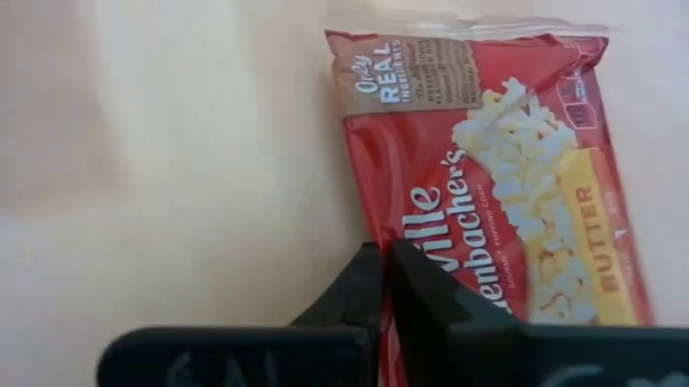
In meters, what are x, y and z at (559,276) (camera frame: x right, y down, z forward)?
(0.063, 0.024, 0.103)

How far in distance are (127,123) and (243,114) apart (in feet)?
0.097

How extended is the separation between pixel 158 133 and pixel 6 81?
1.47 inches

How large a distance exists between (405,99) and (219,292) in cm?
7.3

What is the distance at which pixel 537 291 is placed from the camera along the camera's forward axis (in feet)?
0.332

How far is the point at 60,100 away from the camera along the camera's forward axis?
8.7 centimetres

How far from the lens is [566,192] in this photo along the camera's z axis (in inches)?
4.17

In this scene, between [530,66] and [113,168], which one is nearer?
[113,168]

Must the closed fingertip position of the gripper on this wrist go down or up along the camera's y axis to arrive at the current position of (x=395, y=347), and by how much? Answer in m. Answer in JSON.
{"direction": "down", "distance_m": 0.022}

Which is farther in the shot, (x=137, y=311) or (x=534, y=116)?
(x=534, y=116)

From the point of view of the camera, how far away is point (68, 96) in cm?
8.8

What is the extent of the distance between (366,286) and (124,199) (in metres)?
0.065

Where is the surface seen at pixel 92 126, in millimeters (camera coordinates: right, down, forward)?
(-65, -18, 88)

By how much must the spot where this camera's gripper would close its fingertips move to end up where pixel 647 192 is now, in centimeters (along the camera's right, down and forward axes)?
(9.3, -1.9, 0.9)

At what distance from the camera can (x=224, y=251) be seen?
0.090m

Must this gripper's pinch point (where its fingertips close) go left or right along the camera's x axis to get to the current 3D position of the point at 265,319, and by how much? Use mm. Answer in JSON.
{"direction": "left", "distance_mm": 32}

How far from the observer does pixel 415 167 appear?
9.9cm

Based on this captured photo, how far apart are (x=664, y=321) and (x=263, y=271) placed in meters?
0.130

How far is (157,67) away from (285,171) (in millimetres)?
44

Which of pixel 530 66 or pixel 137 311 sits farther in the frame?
pixel 530 66

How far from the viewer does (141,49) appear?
93 mm

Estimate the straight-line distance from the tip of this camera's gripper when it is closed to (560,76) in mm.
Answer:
81

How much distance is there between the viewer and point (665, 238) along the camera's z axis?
0.384 feet

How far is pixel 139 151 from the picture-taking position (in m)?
0.089

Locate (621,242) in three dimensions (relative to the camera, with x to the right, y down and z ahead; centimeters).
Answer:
(8.6, 1.5, 10.7)
